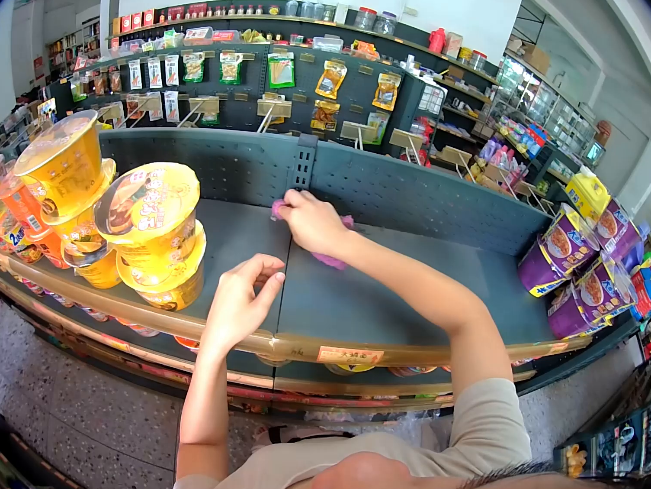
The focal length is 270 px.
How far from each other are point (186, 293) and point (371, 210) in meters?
0.36

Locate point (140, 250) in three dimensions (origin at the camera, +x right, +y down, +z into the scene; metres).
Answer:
(-0.197, 0.005, 0.234)

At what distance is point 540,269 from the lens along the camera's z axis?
479 millimetres

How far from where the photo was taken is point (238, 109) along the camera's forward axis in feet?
5.34

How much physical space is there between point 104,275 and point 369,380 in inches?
24.96

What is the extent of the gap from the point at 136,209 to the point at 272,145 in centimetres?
25.5

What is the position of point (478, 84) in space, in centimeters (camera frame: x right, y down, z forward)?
(222.3, -233.7, 286.2)

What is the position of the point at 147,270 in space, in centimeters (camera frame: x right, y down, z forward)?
(-21.9, 3.0, 27.2)

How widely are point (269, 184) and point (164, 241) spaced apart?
10.79 inches

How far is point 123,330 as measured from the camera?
52.4 centimetres

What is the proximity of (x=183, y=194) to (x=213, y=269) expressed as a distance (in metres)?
0.17

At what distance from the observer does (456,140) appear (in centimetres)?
329.7

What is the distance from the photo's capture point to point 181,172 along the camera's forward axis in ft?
0.93

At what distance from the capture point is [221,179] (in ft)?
1.59

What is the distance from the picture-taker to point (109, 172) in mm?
262

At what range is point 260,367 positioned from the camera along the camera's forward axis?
22.23 inches

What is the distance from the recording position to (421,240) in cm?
55.4

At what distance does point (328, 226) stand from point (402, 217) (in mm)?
205
